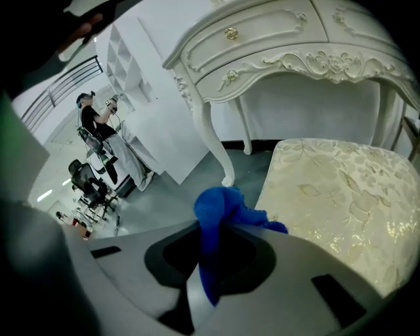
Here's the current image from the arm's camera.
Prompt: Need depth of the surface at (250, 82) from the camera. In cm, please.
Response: 18.9 cm

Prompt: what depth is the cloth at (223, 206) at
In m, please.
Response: 0.100 m

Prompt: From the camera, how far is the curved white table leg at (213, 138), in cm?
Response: 44.2 cm

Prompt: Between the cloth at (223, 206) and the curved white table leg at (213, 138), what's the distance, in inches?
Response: 15.3 in

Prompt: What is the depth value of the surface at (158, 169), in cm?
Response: 135.5 cm

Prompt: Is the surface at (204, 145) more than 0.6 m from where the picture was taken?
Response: yes

